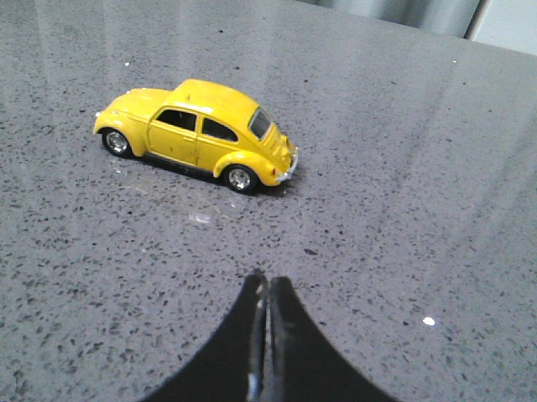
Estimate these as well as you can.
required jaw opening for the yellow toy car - 2 inches
